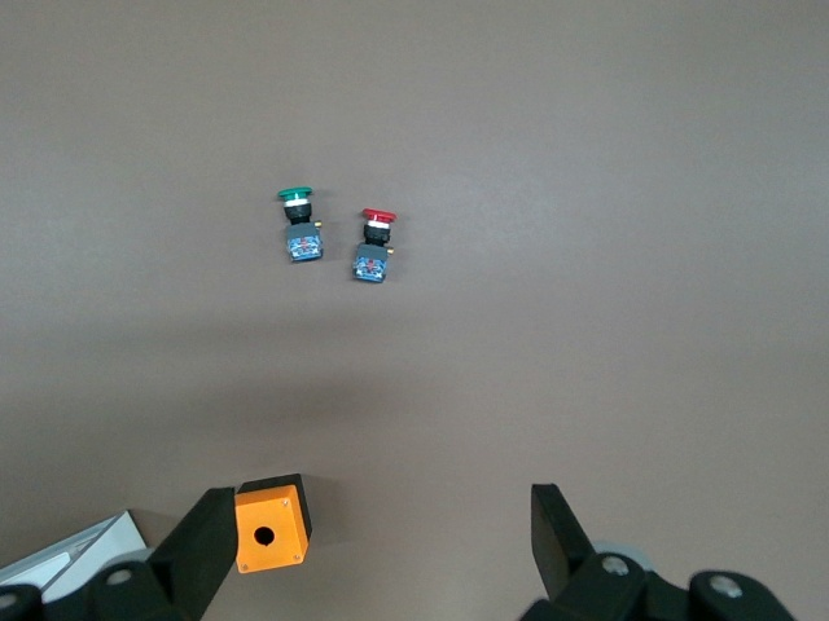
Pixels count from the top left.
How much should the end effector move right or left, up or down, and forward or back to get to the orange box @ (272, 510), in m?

0.143 meters to the left / 0.198 meters down / 0.358 meters forward.

